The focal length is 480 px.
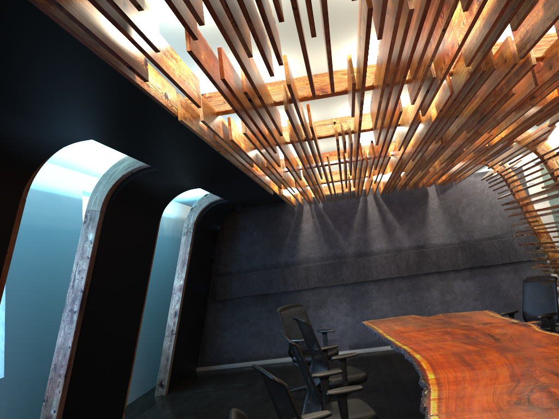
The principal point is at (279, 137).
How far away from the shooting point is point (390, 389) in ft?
21.4

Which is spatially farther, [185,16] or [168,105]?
[168,105]

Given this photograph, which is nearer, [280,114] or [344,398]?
[344,398]

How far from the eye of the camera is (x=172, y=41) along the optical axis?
3.65 meters

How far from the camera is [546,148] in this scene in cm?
639

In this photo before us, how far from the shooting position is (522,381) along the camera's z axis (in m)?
3.36

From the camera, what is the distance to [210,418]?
6292mm

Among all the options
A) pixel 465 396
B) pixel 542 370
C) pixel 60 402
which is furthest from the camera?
pixel 60 402

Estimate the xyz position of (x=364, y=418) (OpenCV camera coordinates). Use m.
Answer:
(0.68, 2.24, 3.81)

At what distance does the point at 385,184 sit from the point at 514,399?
535 centimetres

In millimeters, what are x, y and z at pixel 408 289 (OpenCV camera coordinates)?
(2494, 2956, 9289)

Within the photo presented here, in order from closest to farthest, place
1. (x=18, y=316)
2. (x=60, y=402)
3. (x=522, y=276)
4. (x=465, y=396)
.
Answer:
(x=465, y=396) < (x=60, y=402) < (x=18, y=316) < (x=522, y=276)

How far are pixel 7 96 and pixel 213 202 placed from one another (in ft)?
19.3

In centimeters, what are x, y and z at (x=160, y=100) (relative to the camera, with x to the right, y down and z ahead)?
(-76, -24, 306)

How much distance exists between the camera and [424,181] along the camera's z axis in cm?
879

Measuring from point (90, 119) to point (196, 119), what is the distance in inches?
30.9

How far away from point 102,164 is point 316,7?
4748mm

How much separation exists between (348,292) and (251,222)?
2400 millimetres

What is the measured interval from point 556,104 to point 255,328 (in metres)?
7.18

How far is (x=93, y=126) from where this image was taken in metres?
3.71

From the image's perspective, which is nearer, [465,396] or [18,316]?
[465,396]

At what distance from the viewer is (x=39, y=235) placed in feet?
19.9

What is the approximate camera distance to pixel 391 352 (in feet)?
28.9
